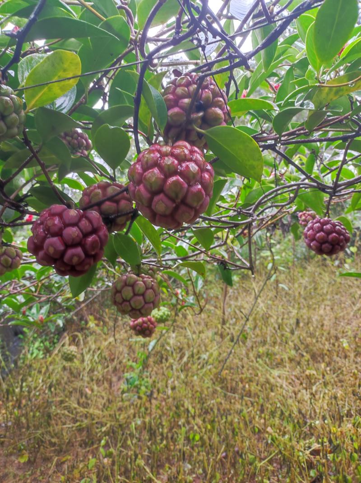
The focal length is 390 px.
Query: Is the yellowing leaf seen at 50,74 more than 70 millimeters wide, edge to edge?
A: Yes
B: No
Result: B
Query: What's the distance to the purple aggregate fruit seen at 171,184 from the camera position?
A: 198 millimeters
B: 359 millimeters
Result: B
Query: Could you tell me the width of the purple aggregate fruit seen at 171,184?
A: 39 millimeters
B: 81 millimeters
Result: B
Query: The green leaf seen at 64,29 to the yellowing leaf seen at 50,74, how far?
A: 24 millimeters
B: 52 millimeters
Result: B
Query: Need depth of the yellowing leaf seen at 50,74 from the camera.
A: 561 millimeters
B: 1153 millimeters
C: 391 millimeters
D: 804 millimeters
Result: C
